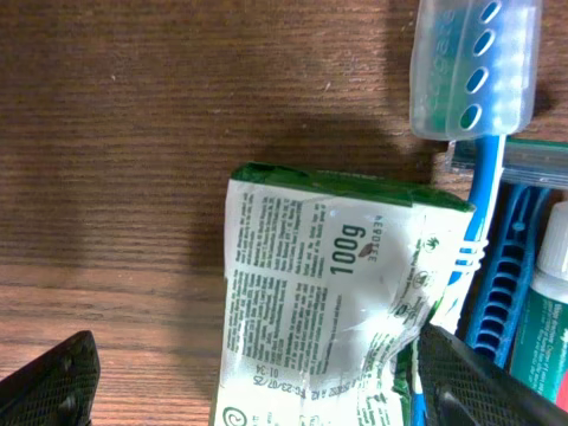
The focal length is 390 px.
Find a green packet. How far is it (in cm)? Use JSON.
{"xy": [344, 240], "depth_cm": 8.1}
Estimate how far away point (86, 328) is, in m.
0.123
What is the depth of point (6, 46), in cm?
10.3
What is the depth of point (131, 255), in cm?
11.7
